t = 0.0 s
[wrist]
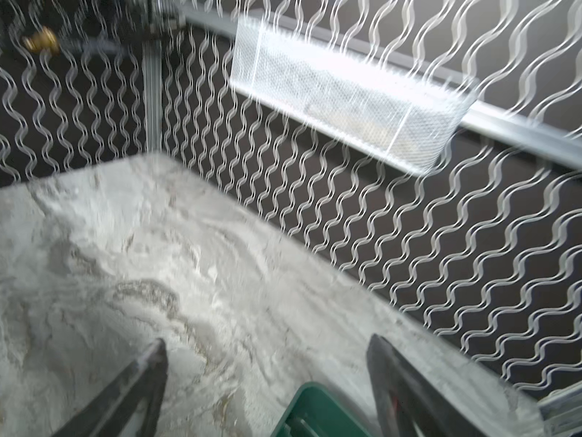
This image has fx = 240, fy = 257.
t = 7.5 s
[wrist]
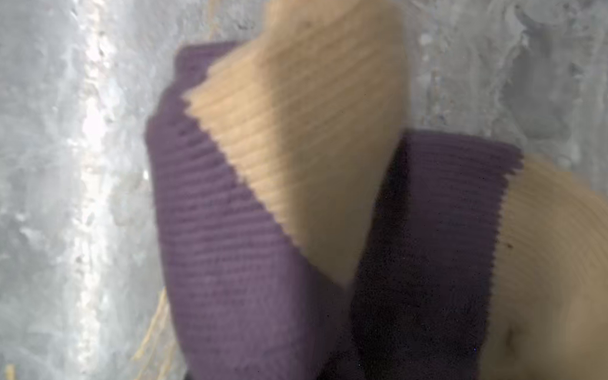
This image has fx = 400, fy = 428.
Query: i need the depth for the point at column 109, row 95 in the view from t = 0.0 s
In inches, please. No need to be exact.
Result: 25 in.
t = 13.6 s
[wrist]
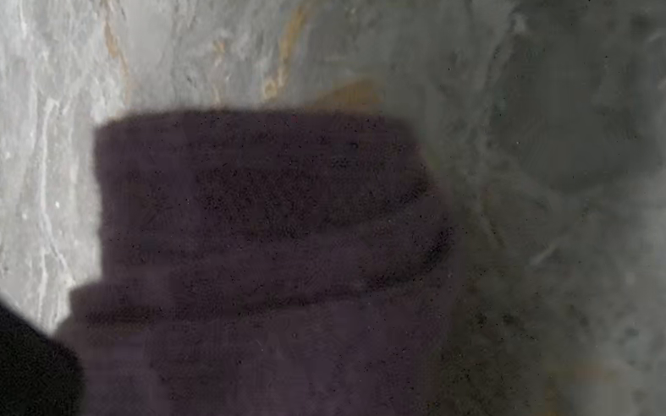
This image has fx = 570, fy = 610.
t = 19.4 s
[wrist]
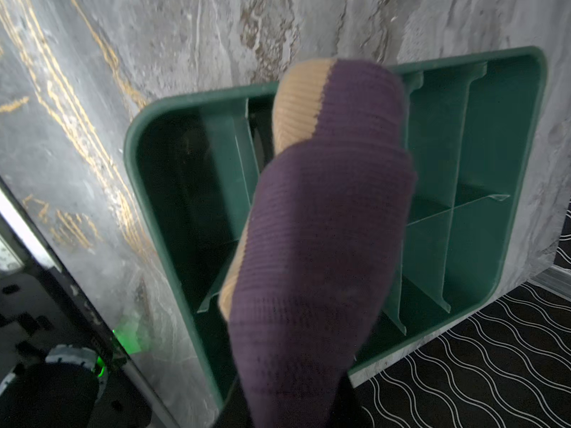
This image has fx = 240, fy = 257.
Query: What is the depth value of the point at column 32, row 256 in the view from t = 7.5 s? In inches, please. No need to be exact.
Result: 4 in.
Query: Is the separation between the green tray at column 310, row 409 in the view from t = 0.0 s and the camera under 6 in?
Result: No.
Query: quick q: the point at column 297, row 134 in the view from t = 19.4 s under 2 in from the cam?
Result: No.
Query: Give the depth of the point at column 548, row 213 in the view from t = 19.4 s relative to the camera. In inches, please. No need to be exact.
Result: 16 in.
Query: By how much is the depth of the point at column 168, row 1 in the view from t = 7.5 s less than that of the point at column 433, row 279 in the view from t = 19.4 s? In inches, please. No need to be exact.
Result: 7 in.
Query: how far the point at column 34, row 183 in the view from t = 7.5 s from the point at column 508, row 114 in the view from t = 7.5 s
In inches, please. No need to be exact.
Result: 5 in.
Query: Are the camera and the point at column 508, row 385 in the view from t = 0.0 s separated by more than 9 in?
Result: Yes.
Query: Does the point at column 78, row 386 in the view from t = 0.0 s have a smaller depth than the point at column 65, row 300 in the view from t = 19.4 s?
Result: No.
